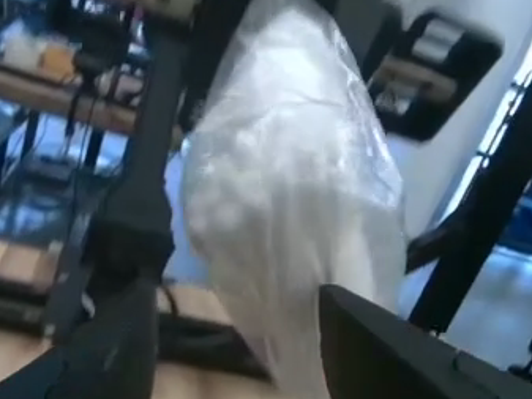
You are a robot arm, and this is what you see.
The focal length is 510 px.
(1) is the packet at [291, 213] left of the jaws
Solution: No.
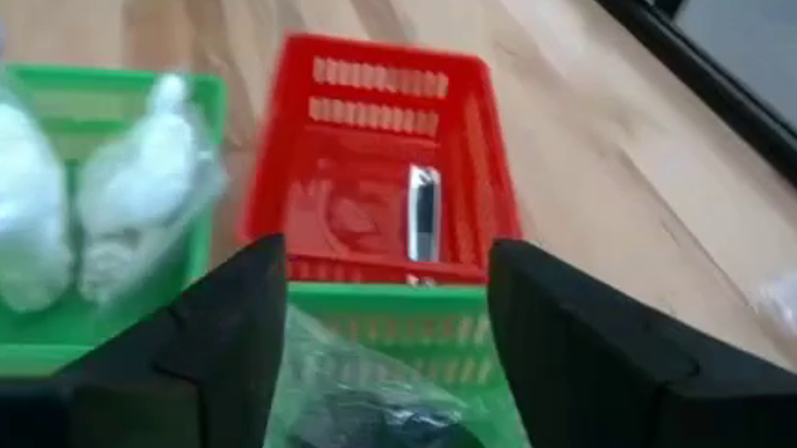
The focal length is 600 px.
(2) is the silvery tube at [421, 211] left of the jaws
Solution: No.
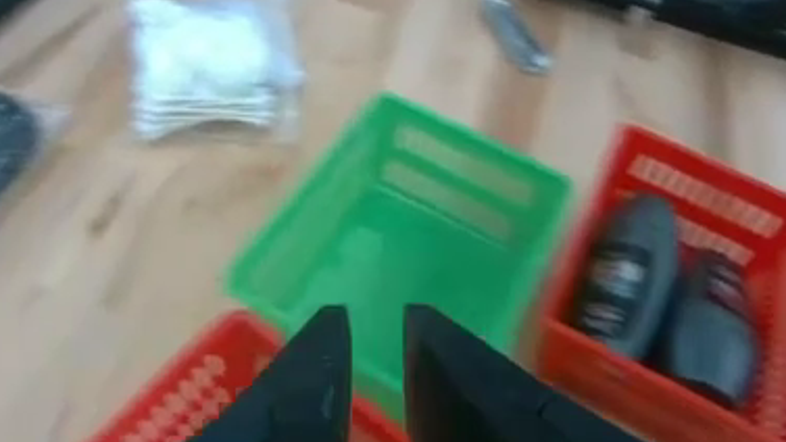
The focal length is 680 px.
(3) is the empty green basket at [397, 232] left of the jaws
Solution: No.
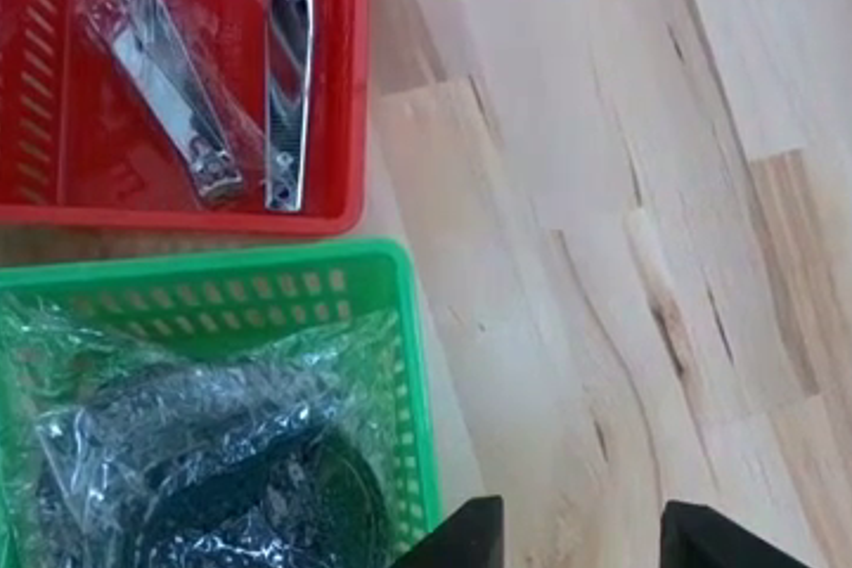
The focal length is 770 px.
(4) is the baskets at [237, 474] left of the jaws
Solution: Yes.
